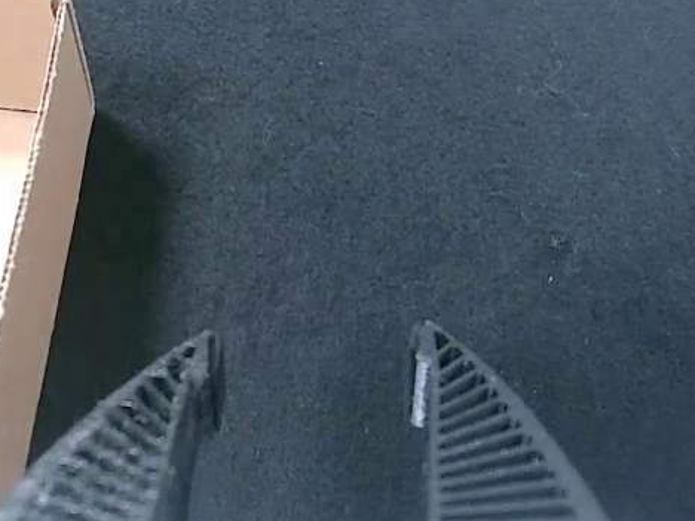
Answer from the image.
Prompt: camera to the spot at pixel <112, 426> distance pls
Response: 100 millimetres

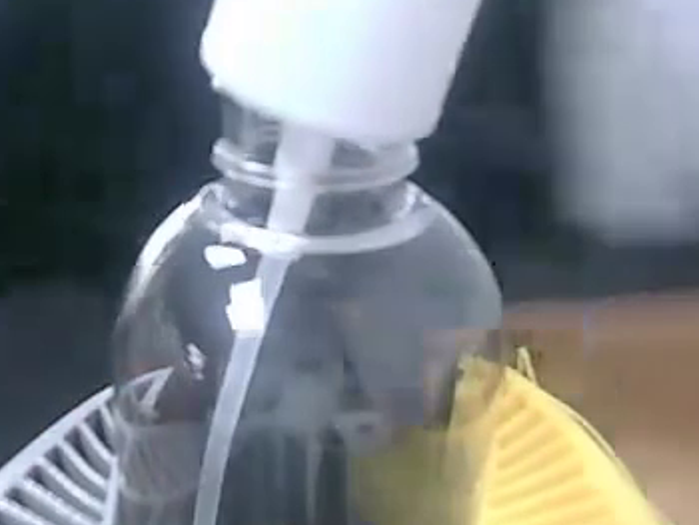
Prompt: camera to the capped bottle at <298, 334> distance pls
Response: 86 millimetres

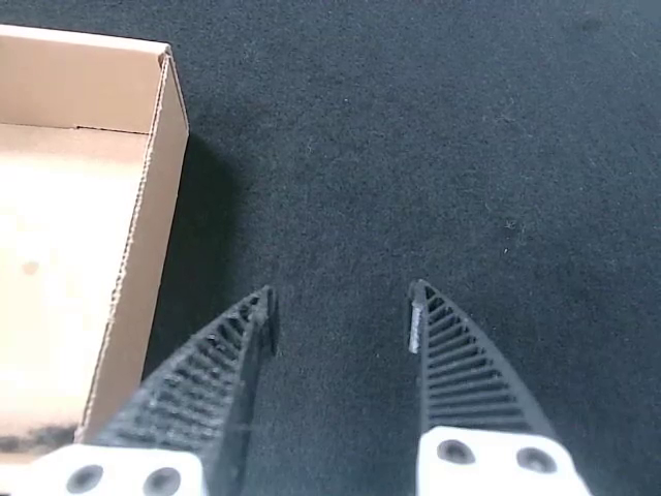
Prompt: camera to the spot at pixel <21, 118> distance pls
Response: 211 millimetres

